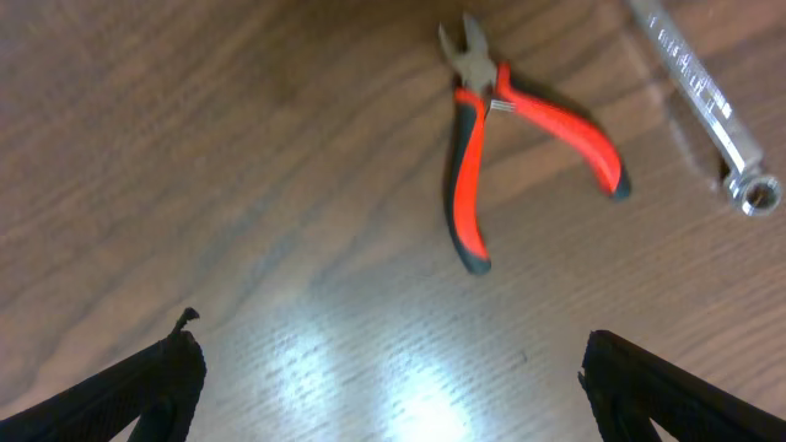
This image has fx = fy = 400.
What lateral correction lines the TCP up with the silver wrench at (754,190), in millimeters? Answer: right 169 millimeters
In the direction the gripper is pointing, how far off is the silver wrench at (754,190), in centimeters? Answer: 10 centimeters
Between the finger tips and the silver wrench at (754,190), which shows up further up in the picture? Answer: the silver wrench at (754,190)
